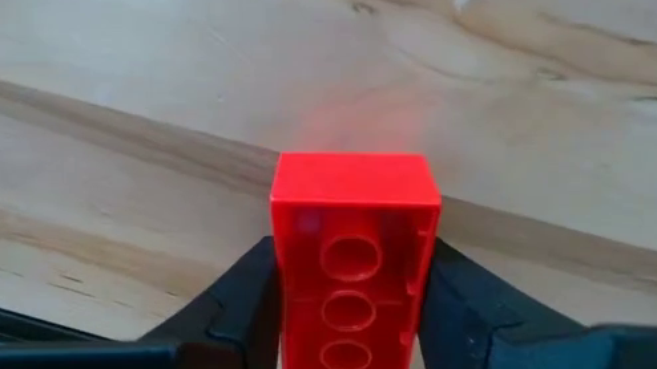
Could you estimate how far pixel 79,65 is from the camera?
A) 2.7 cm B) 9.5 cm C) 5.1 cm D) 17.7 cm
B
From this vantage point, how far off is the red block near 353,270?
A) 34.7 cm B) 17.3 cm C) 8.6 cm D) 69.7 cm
C
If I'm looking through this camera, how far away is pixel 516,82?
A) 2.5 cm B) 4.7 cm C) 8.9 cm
C
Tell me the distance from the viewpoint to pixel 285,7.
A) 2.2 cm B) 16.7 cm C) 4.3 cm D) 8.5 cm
D
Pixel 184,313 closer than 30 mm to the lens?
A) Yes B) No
B
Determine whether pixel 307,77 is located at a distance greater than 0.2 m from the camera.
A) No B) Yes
A
